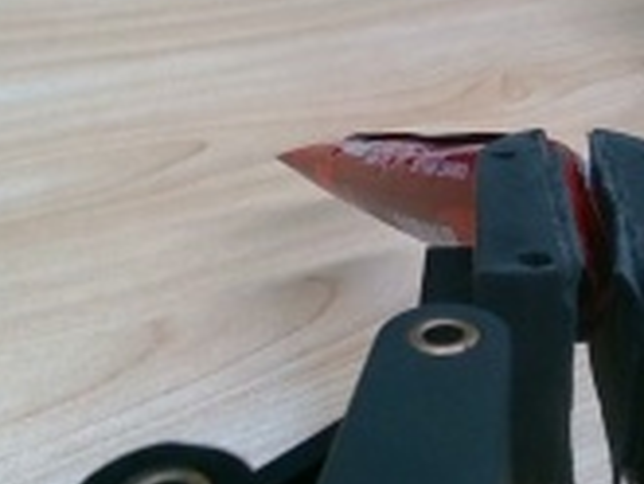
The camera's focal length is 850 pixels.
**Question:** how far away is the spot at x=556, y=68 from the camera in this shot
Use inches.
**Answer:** 11.5 in

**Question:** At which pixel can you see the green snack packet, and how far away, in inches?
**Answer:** Not in frame

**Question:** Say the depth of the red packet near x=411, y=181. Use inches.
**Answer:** 6.3 in

